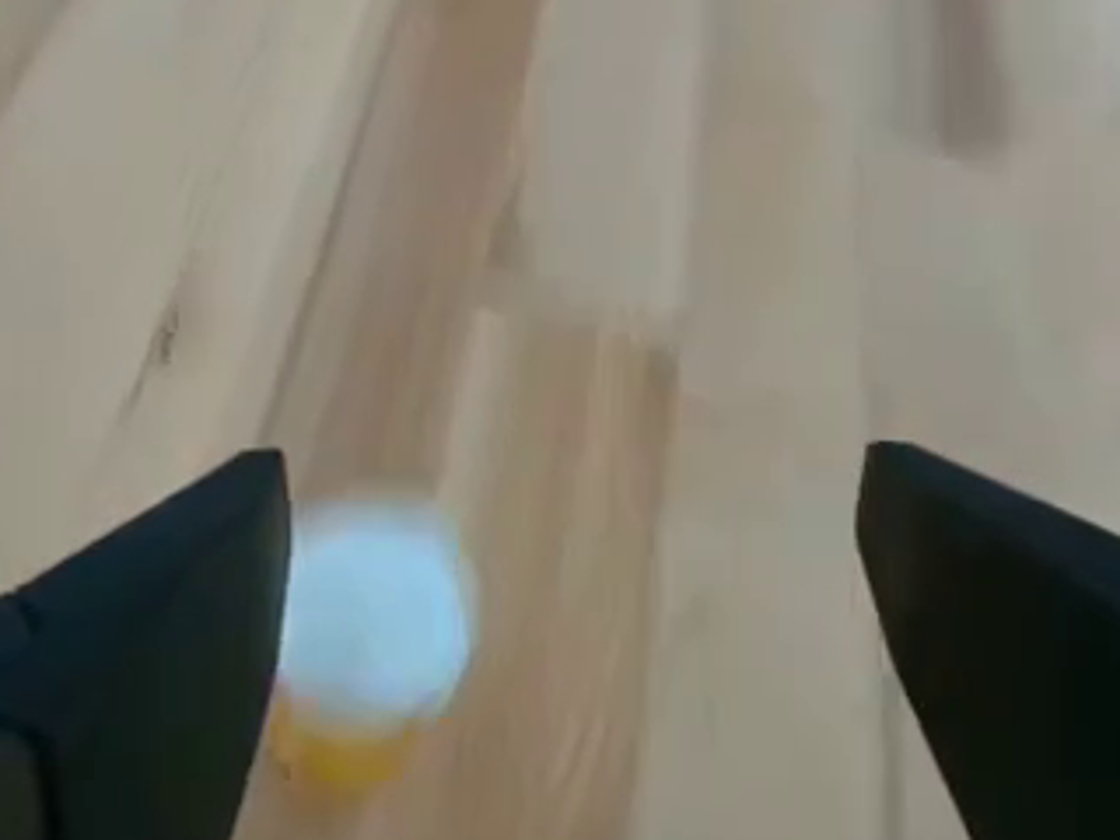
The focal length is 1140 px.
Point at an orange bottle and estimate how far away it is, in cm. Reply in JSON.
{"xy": [358, 652], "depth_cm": 13.6}
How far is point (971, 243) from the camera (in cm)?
27.8
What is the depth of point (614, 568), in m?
0.214
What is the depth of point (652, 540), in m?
0.219
